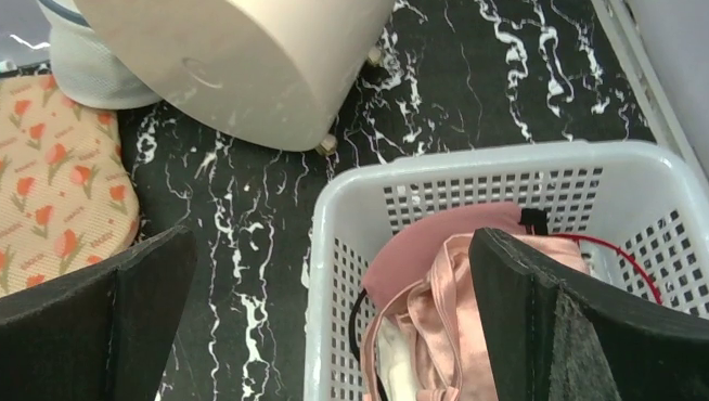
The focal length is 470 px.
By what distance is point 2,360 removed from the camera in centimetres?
6.6

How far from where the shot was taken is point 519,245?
0.12 m

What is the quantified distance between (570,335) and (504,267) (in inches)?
1.37

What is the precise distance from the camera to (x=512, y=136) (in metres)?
0.47

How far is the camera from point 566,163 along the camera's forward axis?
0.34m

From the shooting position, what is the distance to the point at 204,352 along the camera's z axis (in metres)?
0.43

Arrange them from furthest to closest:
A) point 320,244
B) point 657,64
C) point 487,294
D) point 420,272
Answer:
point 657,64
point 420,272
point 320,244
point 487,294

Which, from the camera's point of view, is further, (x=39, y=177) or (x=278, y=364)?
(x=39, y=177)

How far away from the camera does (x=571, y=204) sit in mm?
363

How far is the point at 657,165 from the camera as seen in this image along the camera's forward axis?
1.037 feet

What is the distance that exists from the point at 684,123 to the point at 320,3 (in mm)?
382

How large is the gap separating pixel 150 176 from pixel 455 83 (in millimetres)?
354

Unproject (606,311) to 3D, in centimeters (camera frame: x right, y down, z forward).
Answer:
(4.3, 1.9, 8.0)

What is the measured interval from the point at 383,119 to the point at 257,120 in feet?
0.45

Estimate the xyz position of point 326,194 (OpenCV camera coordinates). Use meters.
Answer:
(-0.021, -0.005, 0.352)

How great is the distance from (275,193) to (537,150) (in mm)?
262

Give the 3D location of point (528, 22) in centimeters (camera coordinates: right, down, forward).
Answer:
(19.9, -20.4, 52.5)

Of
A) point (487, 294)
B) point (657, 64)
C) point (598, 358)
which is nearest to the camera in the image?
point (598, 358)

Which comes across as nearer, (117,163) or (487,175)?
(487,175)

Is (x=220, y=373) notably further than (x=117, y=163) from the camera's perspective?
No

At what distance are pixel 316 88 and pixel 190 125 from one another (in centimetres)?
25.3

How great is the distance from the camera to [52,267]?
44.2cm

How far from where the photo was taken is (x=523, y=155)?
1.107 ft
